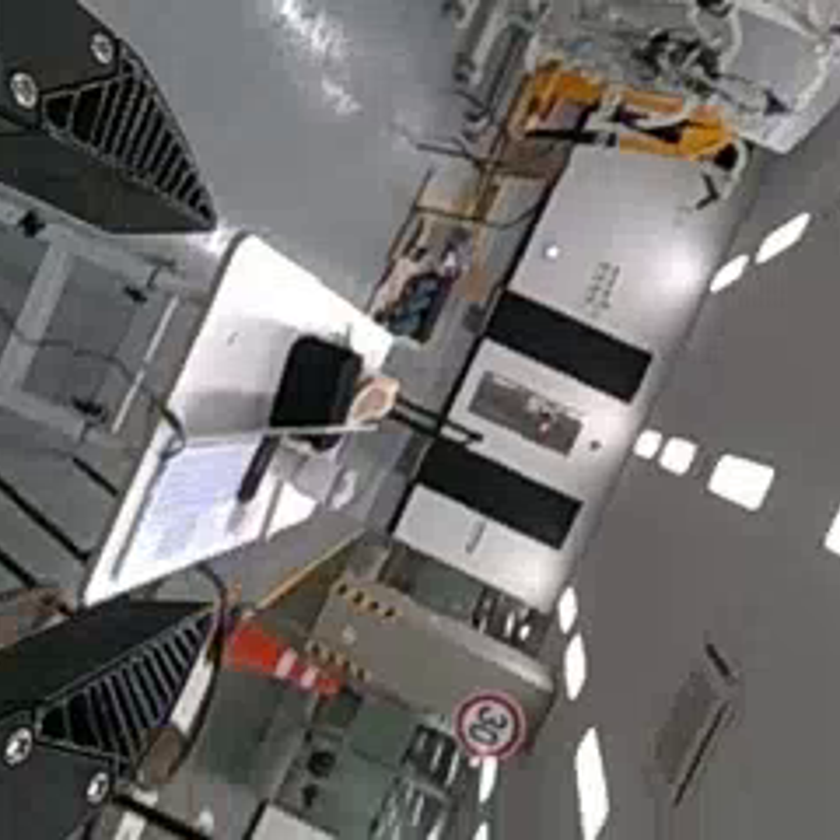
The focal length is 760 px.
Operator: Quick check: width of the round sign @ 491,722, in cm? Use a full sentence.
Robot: The estimated width of the round sign @ 491,722 is 42.1 centimeters.
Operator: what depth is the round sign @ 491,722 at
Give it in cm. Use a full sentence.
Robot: The camera is separated from the round sign @ 491,722 by 475.6 centimeters.
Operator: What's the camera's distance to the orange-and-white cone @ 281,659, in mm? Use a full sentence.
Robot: From the lens, the orange-and-white cone @ 281,659 is about 4607 millimeters away.
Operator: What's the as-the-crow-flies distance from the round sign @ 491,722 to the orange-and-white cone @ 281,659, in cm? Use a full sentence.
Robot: The orange-and-white cone @ 281,659 lies at a distance from the round sign @ 491,722 of about 136.5 centimeters.
